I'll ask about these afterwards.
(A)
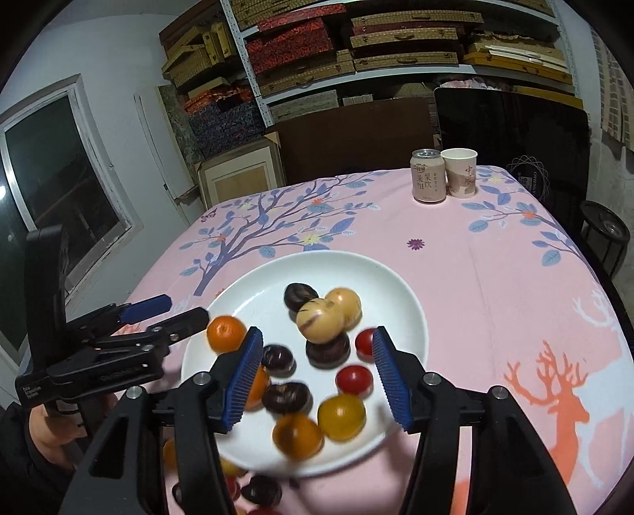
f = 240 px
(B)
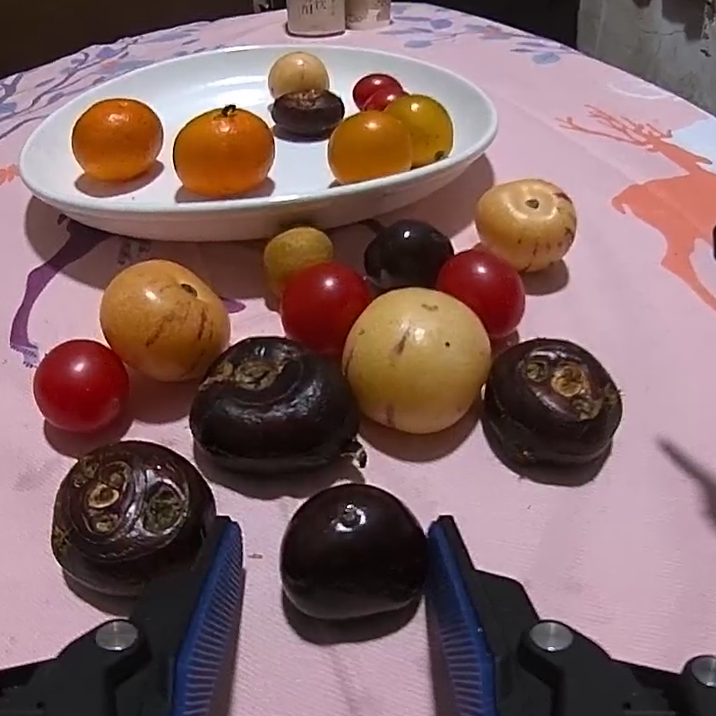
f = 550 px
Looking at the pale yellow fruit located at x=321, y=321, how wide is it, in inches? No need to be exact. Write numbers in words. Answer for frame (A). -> Two inches
